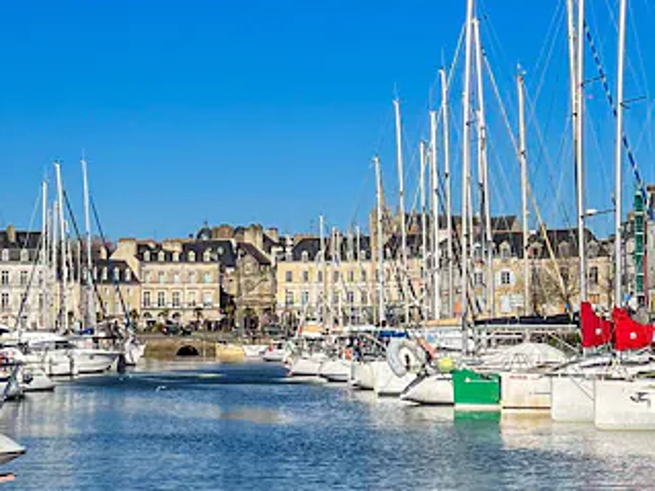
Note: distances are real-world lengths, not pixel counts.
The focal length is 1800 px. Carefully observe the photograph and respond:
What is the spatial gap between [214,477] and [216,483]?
1.78m

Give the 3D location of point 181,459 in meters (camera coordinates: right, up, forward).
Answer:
(-4.30, -6.29, 52.90)

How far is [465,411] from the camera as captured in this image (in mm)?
72528

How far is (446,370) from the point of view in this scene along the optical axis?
78.7 metres

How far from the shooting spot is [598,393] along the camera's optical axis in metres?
60.0

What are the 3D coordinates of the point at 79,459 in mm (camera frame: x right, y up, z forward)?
(-7193, -6185, 51863)

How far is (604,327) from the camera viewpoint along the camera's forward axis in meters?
67.1

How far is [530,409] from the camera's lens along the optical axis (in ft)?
232

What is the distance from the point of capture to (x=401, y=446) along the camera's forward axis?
56430 millimetres

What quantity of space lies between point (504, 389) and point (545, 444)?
16.1 metres

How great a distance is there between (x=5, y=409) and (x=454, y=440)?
1046 inches

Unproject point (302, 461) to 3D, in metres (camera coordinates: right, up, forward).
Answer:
(-0.71, -6.20, 51.79)

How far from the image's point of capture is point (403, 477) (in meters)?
45.8

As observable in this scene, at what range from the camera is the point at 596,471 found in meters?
46.2

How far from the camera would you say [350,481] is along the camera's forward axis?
45093mm

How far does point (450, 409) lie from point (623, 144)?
45.4 feet

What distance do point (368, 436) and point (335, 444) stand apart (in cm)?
350
